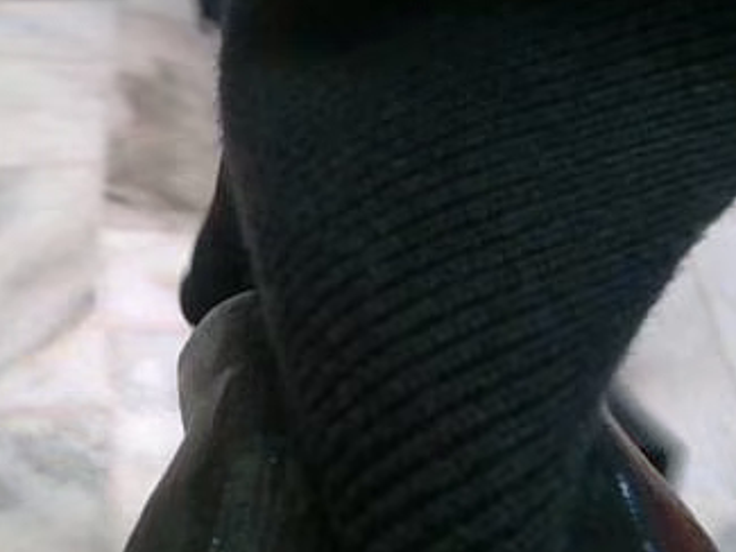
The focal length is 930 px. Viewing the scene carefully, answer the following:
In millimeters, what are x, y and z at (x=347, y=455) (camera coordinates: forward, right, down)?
(57, -1, 11)

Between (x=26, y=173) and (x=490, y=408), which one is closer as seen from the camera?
(x=490, y=408)

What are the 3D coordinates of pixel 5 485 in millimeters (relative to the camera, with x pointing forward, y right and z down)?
(763, -306, 177)

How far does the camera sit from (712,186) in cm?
6.4

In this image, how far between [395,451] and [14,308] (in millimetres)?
871

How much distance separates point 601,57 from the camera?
0.062 metres

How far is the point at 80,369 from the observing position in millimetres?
830

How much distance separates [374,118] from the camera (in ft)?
0.203

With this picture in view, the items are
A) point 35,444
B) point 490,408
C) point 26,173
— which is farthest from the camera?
point 26,173

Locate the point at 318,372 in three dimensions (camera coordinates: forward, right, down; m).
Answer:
(0.059, -0.003, 0.006)

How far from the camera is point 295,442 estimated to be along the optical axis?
2.41 inches

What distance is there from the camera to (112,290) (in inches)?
34.63

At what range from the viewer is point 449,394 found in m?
0.056

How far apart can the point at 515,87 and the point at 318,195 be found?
1.5 cm

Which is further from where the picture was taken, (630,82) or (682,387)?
(682,387)

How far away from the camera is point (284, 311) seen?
61 mm

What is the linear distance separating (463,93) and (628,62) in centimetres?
1.1

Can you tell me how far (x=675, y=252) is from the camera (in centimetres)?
6.4

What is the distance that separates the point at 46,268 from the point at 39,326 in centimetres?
6.7

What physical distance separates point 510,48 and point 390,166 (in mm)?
12

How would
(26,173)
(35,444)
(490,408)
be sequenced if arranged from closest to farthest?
(490,408)
(35,444)
(26,173)

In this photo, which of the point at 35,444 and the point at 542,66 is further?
the point at 35,444
